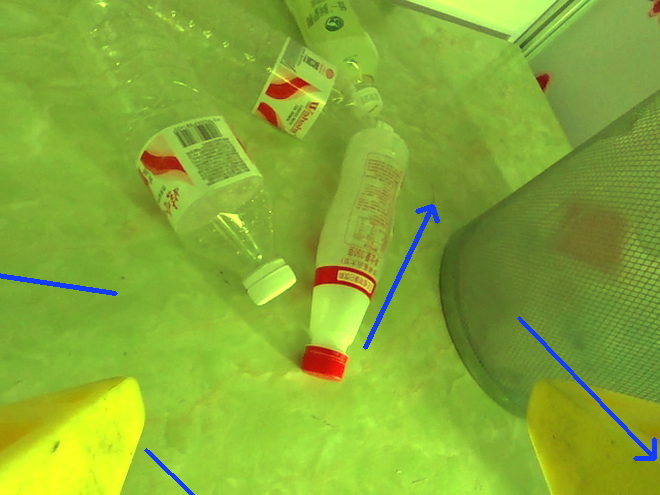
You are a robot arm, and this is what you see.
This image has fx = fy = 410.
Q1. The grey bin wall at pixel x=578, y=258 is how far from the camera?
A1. 27.4cm

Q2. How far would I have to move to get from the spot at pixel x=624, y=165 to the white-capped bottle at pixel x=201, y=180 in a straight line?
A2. 26.7cm

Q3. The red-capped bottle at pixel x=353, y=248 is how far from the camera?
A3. 29.2cm

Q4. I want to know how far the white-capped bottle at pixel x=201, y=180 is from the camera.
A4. 24.1cm

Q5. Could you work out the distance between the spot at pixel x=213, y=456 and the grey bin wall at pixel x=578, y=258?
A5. 26.8cm

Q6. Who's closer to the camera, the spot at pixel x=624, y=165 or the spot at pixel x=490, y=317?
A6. the spot at pixel x=624, y=165

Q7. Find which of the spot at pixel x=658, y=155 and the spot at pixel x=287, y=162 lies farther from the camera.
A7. the spot at pixel x=287, y=162

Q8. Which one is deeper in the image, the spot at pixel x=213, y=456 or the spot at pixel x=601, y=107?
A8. the spot at pixel x=601, y=107

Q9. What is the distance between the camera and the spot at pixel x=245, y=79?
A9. 31.8cm

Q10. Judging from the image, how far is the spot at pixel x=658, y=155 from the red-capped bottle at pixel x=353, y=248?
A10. 19.6cm

